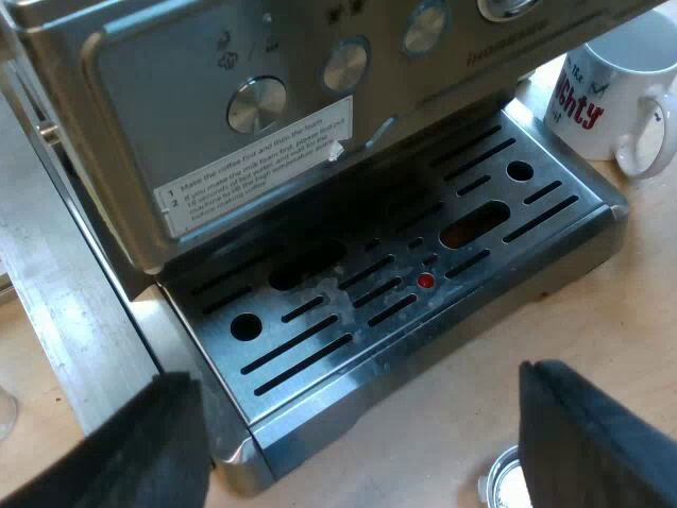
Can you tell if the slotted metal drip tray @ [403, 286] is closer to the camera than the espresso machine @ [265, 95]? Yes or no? no
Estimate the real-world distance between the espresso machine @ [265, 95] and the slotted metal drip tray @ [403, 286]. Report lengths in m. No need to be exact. roughly 0.24 m
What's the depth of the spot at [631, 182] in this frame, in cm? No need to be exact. roughly 52 cm
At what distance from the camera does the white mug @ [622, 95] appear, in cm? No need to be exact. roughly 47 cm
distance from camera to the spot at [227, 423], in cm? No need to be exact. roughly 36 cm
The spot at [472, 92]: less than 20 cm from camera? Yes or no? no
